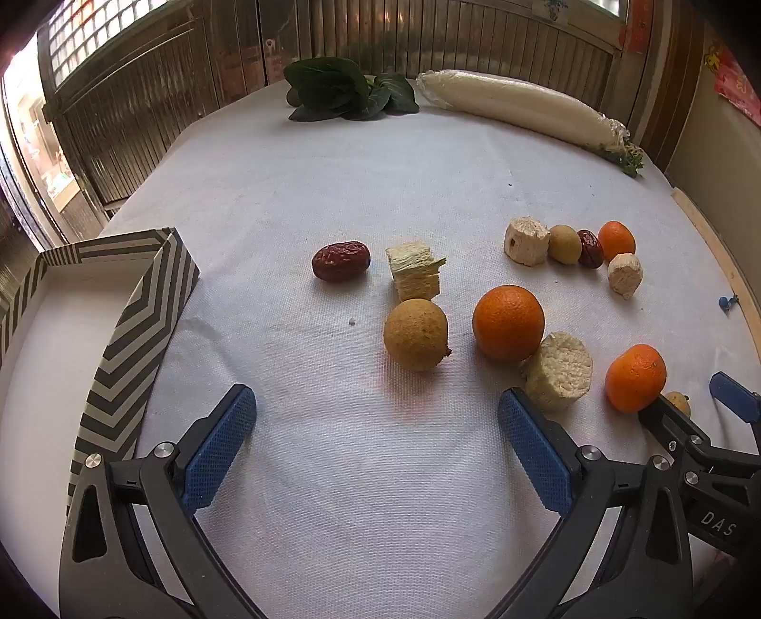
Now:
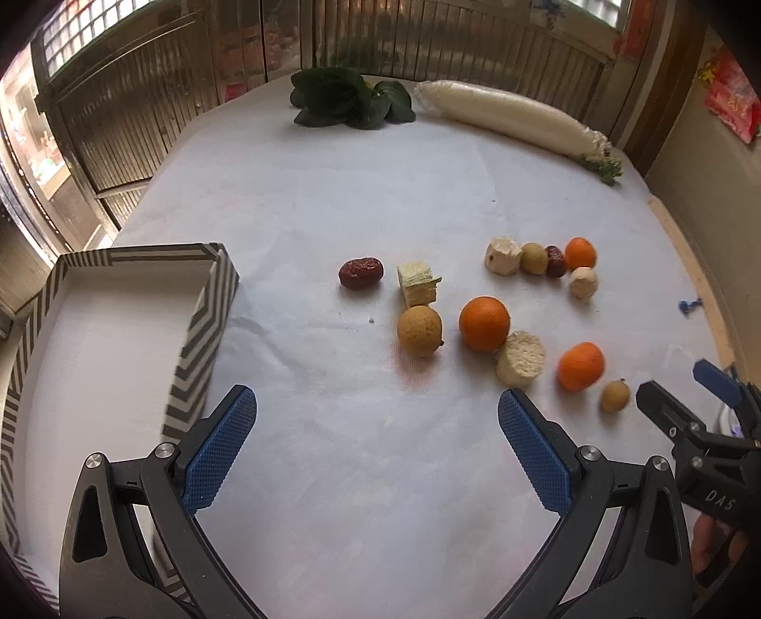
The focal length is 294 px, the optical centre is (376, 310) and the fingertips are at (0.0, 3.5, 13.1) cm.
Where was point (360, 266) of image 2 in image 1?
[338, 251]
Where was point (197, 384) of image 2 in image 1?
[129, 395]
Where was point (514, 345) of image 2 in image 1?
[552, 353]
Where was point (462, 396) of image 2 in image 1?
[477, 427]
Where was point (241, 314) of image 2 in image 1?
[195, 314]
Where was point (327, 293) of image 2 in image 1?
[299, 288]
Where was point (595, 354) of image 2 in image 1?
[654, 358]
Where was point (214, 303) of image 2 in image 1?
[158, 296]
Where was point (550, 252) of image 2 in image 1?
[583, 236]
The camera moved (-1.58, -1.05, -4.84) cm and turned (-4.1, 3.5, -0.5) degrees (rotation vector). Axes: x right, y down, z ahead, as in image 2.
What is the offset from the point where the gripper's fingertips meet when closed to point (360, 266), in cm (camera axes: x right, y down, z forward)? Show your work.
Same point in image 1: (338, 251)
Lens distortion: small
Corrected for the turn = (338, 251) rotated by (4.1, -3.5, 0.5) degrees = (319, 228)
Parallax in x = 319 - 360 = -41 px
Pixels from centre = 319 - 376 = -57 px
Depth = (focal length * move right - pixels from centre * move ahead) / parallax = (294 * (-1.58) - (-57) * (-4.84)) / (-41) = (-464.52 - 275.88) / (-41) = -740.4 / (-41) = 18.1 cm
Right of the camera = (x - centre x) * depth / focal length = (360 - 376) * 18.1 / 294 = -1.0 cm
Down from the camera = (y - centre y) * depth / focal length = (266 - 310) * 18.1 / 294 = -2.7 cm
From the fingertips = (right, down, depth) - fingertips = (-1.0, -2.7, 18.1) - (0.0, 3.5, 13.1) = (-1.0, -6.2, 5.0) cm
If I closed now, would that point be between the fingertips? no
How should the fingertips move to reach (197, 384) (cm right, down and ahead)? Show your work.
Same point in image 1: (129, 395)
Lens distortion: too large to triangulate
Estimated depth ~ 13.7 cm
Right of the camera ~ -9.9 cm
Down from the camera ~ 4.1 cm
From the fingertips = (right, down, depth) - fingertips = (-9.9, 4.1, 13.7) - (0.0, 3.5, 13.1) = (-9.9, 0.6, 0.6) cm
If I closed now, would that point be between the fingertips? no
